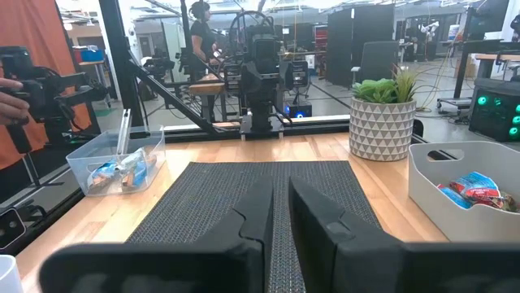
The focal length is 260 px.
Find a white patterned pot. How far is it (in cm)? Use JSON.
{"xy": [382, 121], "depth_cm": 53.0}
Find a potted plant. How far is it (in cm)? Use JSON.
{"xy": [383, 102], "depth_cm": 53.7}
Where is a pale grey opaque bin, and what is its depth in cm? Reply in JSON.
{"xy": [481, 223], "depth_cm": 27.7}
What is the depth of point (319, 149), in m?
0.655
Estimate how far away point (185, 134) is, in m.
0.774
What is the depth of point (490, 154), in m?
0.410
